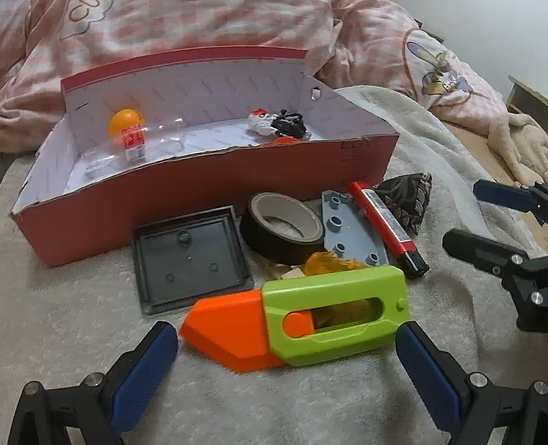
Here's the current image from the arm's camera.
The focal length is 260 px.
How far off is the surface at (445,151) from whoever took this picture? Use cm. Just the number. 30.3
Of the two, the surface at (181,288) and the surface at (346,161), which one is farther back? surface at (346,161)
From the viewpoint of this shot, is the surface at (262,229) under 8 centimetres away? No
Guess how far the surface at (488,266) is from the lens. Use cm. Just the number. 10.6
